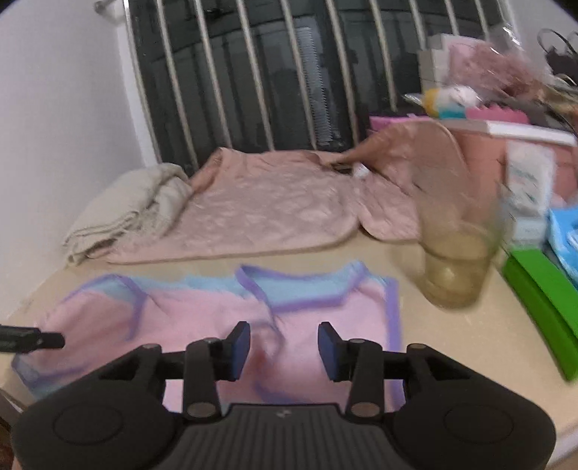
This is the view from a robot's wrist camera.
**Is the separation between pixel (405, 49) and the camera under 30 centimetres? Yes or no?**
No.

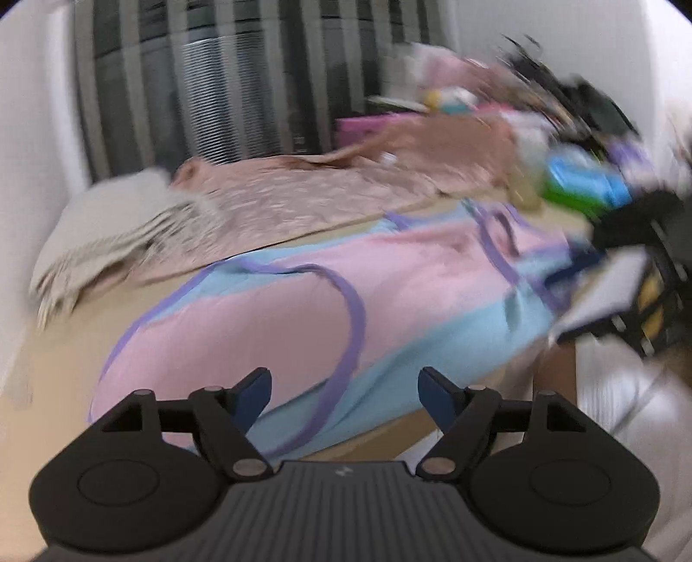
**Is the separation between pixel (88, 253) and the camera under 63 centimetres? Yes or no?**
Yes.

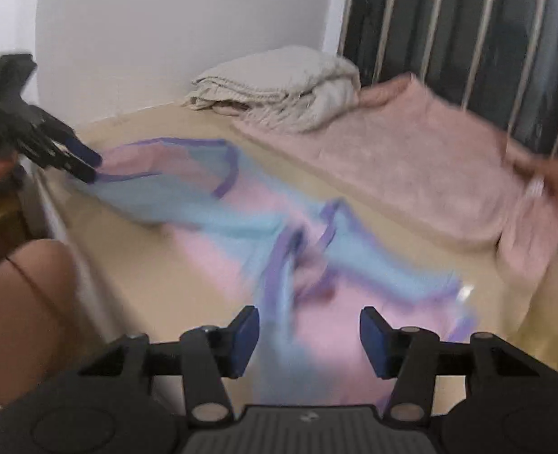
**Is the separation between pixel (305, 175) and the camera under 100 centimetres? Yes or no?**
Yes.

